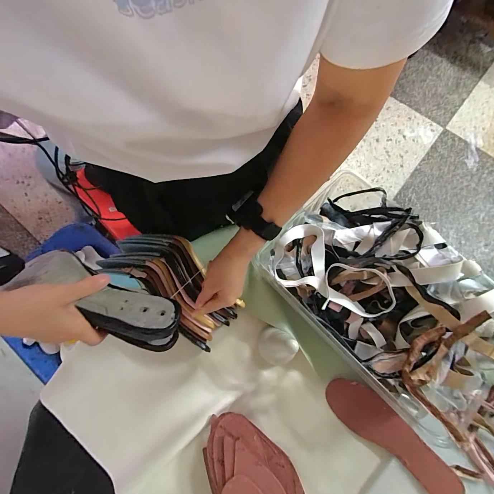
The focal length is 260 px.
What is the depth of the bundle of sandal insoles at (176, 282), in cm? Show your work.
Edge pixels: (124, 239), (229, 325)
Physical size ≈ 23.5 cm
Apparent size = √((229 − 124)² + (325 − 239)²) = 136 px
Depth = focal length × physical size ÷ apparent size = 260 × 23.5 ÷ 136 = 44.9 cm
